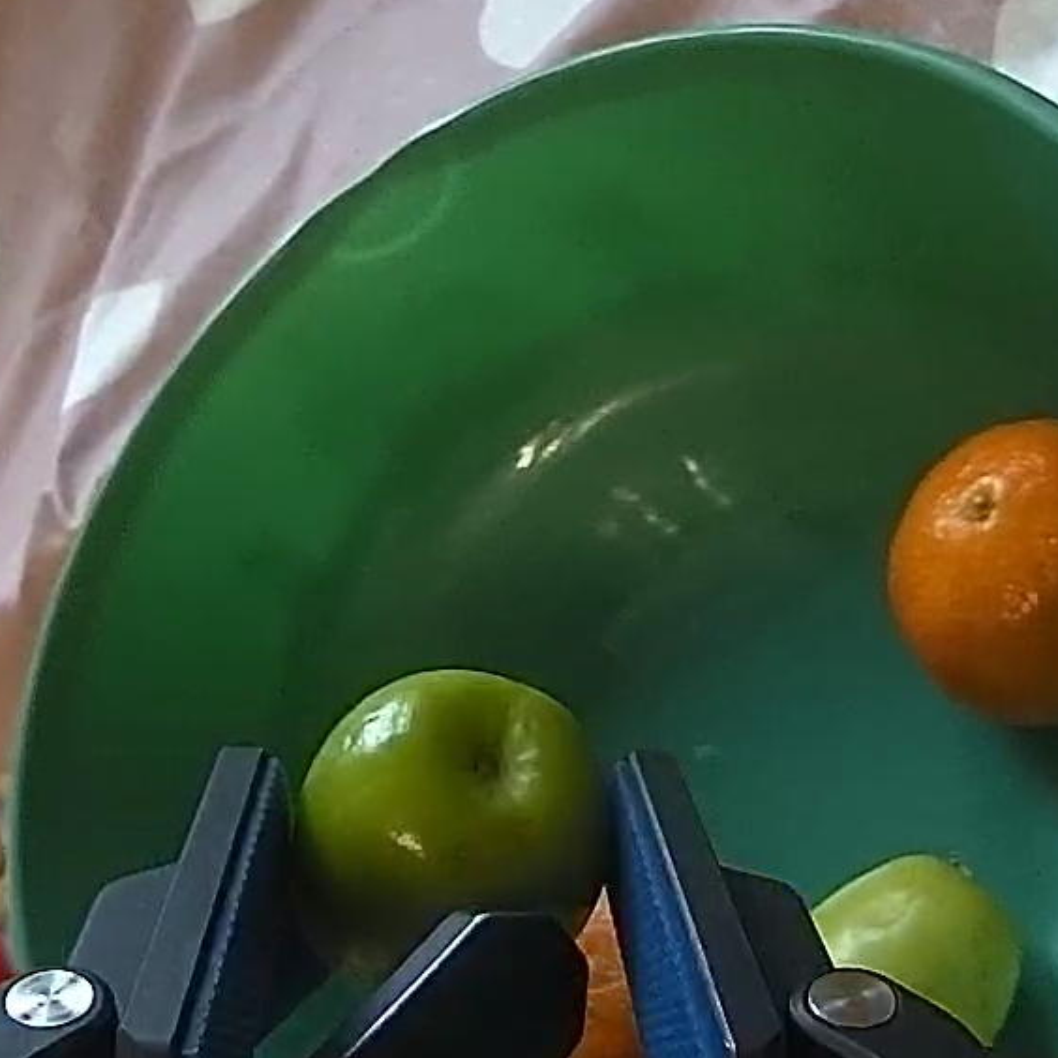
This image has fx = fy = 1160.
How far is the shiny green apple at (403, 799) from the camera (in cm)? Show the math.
Actual span ≈ 2.9 cm
Opposite edges: (298, 803), (598, 793)
Span in the image = √((598 - 298)² + (803 - 793)²) = 300 px
Distance = focal length · actual span / span in the image = 1160 · 2.9 / 300 = 11.2 cm
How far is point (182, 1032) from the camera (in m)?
0.075
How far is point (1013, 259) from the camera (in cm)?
15.5
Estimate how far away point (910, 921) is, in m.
0.137
